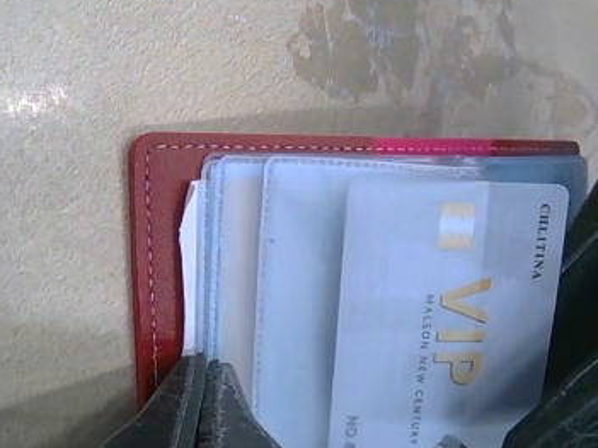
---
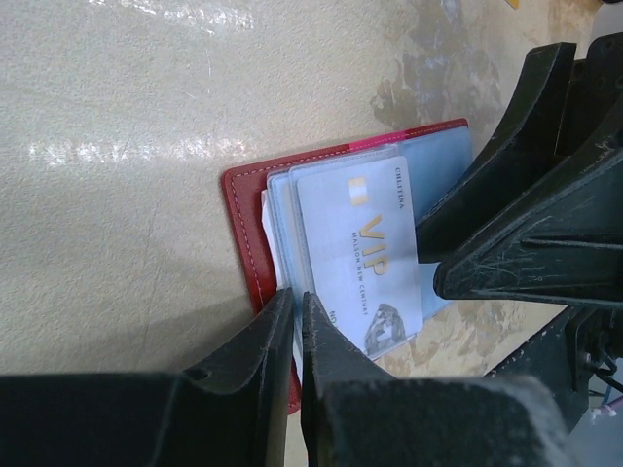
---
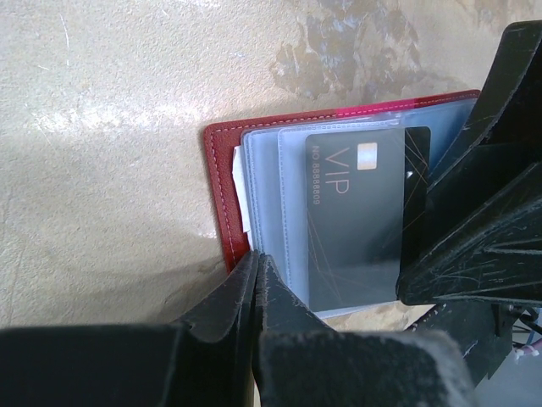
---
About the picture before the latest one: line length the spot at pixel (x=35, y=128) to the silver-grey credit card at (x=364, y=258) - 120 mm.
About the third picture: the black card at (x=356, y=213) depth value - 145 mm.
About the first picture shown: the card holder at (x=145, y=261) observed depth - 138 mm.
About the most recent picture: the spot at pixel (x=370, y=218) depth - 147 mm.
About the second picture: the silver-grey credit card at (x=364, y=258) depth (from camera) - 161 mm.
